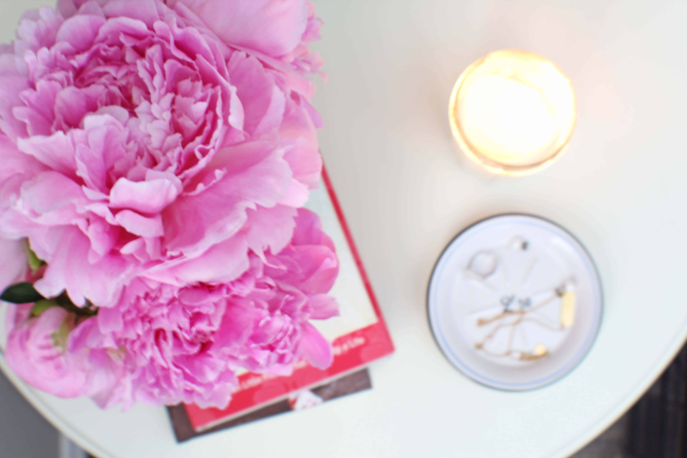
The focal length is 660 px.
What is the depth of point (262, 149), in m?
0.24
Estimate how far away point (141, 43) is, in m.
0.24
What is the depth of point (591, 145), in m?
0.42
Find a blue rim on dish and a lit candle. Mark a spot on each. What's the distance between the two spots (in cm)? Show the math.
Blue rim on dish: at (434, 307), depth ≈ 41.3 cm
Lit candle: at (513, 111), depth ≈ 40.5 cm
Difference across the image ≈ 13.0 cm
Depth difference = 41.3 - 40.5 = 0.8 cm
Straight-line distance = √(difference across the image² + depth difference²) = √(13.0² + 0.8²) = 13.0 cm
